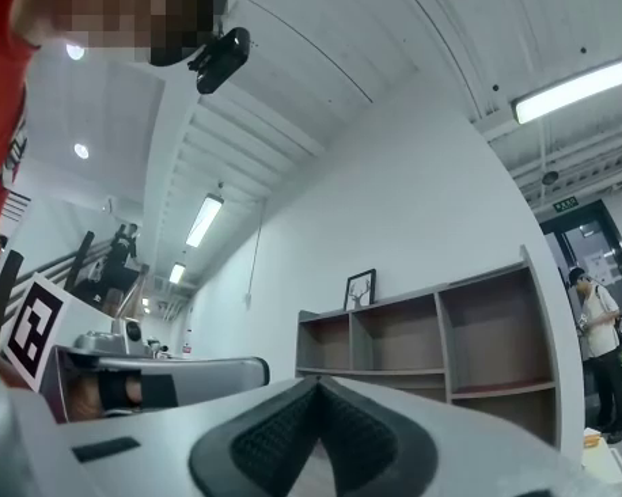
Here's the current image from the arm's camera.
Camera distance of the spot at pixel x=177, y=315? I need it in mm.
~4237 mm

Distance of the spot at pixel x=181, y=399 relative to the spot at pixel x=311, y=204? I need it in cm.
~151.3 cm

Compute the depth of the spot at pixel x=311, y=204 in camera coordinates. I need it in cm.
~153.4 cm

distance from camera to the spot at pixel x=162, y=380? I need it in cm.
~7.9 cm

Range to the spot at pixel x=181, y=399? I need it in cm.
~8.0 cm

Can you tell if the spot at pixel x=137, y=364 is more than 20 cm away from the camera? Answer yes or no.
no

